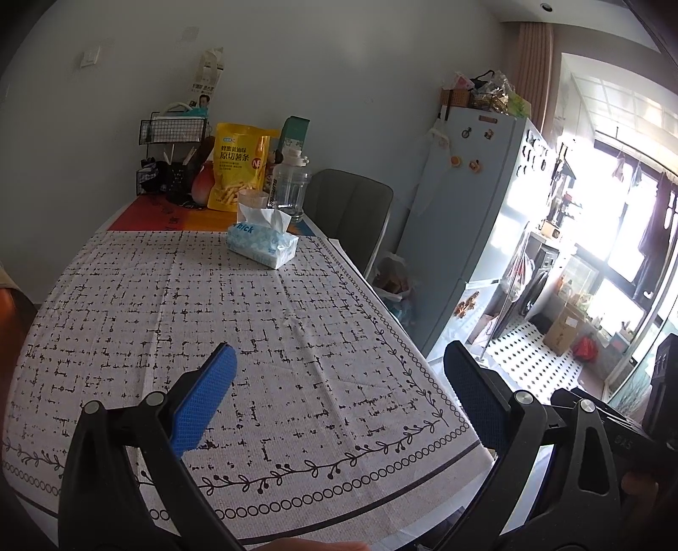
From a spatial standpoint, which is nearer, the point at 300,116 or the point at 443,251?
the point at 300,116

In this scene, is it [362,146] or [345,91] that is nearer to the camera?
[345,91]

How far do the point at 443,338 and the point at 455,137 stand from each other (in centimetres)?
109.2

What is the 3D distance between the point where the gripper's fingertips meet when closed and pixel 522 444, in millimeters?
99

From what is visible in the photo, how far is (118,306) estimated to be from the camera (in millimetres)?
305

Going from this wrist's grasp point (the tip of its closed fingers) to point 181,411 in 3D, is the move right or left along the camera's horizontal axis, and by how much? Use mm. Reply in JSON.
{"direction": "left", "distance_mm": 51}

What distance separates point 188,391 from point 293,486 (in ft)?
0.663

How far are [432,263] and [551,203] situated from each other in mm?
2304

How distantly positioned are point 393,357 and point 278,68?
1.124 metres

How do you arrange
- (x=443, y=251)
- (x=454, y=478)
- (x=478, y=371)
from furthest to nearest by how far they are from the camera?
(x=443, y=251) > (x=454, y=478) > (x=478, y=371)

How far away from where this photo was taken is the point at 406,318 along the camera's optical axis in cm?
135.2

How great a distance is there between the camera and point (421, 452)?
24.7 cm

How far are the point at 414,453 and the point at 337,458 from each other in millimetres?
94

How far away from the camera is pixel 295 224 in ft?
2.650

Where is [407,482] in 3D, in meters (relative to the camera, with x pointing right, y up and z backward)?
(0.075, -0.230, -0.209)

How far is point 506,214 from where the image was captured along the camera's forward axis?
3.405 ft

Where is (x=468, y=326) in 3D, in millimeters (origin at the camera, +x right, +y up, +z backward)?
(806, -336, -1455)

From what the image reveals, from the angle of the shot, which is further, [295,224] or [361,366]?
[295,224]

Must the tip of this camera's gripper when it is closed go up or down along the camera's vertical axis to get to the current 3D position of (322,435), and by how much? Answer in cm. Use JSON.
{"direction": "down", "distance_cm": 14.7}

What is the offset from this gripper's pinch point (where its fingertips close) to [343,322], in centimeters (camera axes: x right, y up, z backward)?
(0.9, -5.2, -31.1)

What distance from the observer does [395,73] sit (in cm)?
100.8

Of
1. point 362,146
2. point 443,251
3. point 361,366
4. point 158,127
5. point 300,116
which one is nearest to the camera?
point 361,366

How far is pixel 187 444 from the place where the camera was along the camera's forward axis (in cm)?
6.2

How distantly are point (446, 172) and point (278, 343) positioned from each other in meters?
1.229

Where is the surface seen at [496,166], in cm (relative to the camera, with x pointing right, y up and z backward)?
(72.0, 47.9, -96.2)

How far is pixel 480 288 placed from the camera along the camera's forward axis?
1.275 metres

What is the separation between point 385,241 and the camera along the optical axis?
1.516 metres
